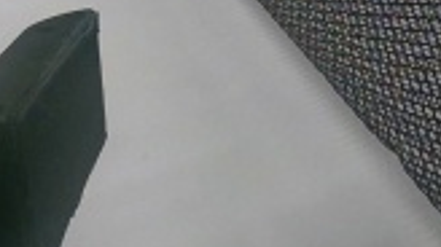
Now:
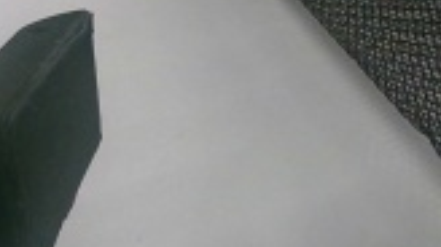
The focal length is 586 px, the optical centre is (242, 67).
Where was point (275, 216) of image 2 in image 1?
[240, 238]
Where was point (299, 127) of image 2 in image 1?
[266, 144]
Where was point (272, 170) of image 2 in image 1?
[238, 190]
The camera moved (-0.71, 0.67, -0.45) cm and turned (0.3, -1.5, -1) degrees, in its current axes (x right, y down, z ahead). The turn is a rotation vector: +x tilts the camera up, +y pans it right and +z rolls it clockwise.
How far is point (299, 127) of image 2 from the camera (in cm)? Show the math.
Match in image 1: (266, 144)
Lens distortion: small
Without the rotation = (266, 144) rotated by (-0.3, 1.5, 1) degrees = (280, 148)
Shift in y = 148 - 127 = 21 px
Pixels from centre = 148 - 67 = 81 px
Depth = (focal length * move down - pixels from centre * move ahead) / shift = (586 * 0.67 - 81 * (-0.45)) / 21 = (392.62 - (-36.45)) / 21 = 429.07 / 21 = 20.4 cm
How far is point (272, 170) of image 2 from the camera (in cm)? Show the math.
Match in image 1: (238, 190)
Lens distortion: small
Without the rotation = (238, 190) rotated by (-0.3, 1.5, 1) degrees = (251, 193)
Shift in y = 193 - 170 = 23 px
Pixels from centre = 193 - 67 = 126 px
Depth = (focal length * move down - pixels from centre * move ahead) / shift = (586 * 0.67 - 126 * (-0.45)) / 23 = (392.62 - (-56.7)) / 23 = 449.32 / 23 = 19.5 cm
